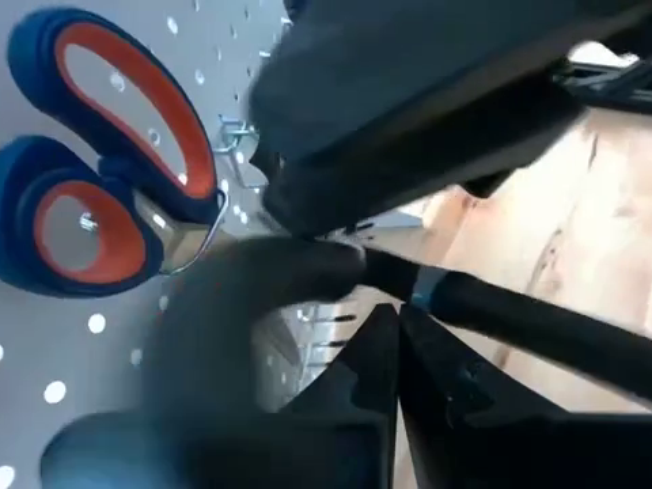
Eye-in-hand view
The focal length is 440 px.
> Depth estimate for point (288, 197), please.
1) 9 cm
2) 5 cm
1)
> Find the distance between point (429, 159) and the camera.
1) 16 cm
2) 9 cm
2)
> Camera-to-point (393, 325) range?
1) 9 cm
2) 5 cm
1)
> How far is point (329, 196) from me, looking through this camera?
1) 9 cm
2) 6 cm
1)
